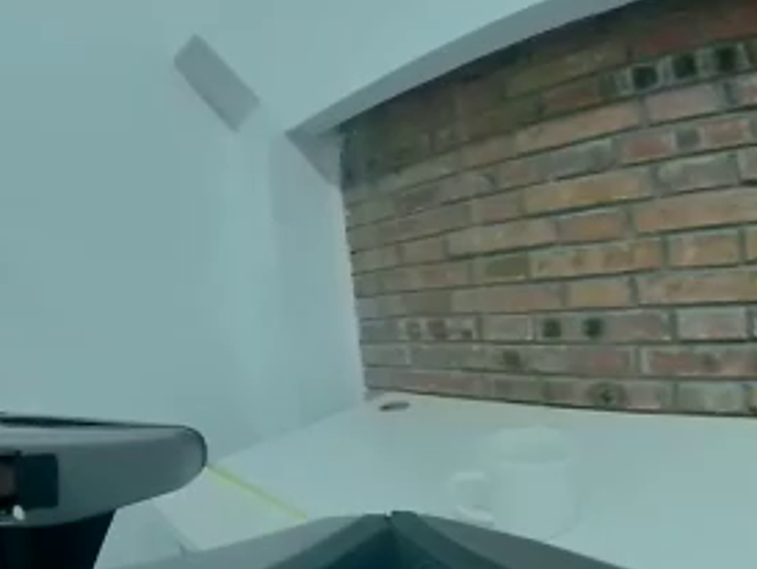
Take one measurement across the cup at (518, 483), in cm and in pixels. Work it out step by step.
Real span ≈ 12.3 cm
Edge pixels: (448, 483), (573, 483)
Apparent span = 573 − 448 = 125 px
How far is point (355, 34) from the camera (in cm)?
76.0
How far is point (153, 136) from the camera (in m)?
0.85
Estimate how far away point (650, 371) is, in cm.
63.7
